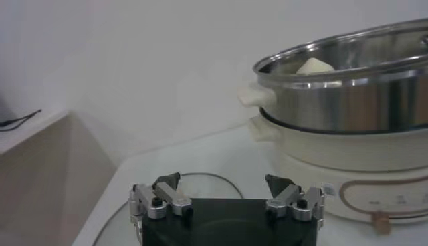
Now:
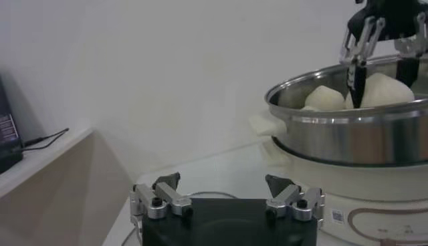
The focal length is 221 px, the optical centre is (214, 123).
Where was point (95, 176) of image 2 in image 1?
[75, 162]
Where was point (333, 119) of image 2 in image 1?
[325, 83]
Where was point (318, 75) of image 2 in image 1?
[310, 48]
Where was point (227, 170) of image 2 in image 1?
[214, 152]
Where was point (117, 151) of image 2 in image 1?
[97, 134]
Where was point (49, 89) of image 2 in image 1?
[17, 66]
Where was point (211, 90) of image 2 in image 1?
[197, 68]
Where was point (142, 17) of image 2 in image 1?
out of view
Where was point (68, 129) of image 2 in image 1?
[41, 110]
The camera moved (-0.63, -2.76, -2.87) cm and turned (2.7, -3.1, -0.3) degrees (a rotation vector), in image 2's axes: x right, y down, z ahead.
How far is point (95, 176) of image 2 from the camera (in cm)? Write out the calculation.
Same point in image 1: (75, 162)
Lens distortion: small
With the camera's turn undone = (75, 162) rotated by (-2.7, 3.1, 0.3) degrees = (90, 171)
Shift in x = 90 - 95 = -5 px, too small to triangulate
Depth by eye ≈ 75.2 cm
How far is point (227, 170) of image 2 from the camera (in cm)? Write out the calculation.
Same point in image 1: (214, 152)
Lens distortion: small
With the camera's turn undone = (214, 152) rotated by (-2.7, 3.1, 0.3) degrees = (226, 163)
Shift in y = 163 - 170 = -7 px, too small to triangulate
Depth by eye ≈ 61.6 cm
